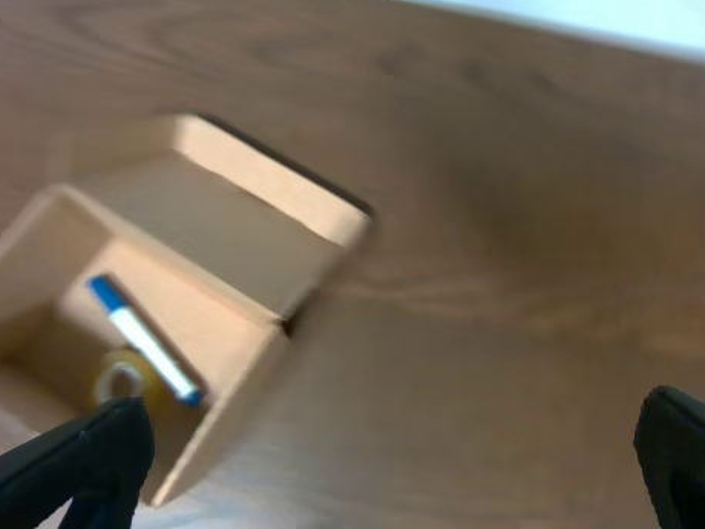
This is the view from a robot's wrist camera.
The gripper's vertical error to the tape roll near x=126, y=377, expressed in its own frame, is 0.19 metres down.
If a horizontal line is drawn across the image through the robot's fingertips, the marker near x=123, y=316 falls above it.
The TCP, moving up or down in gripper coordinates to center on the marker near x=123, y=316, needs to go 0.15 metres down.
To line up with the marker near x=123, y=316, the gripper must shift left.
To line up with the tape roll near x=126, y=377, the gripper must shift left.
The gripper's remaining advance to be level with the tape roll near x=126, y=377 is 0.25 metres.
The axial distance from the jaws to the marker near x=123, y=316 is 0.28 metres.
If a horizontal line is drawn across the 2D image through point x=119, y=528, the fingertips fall above it.
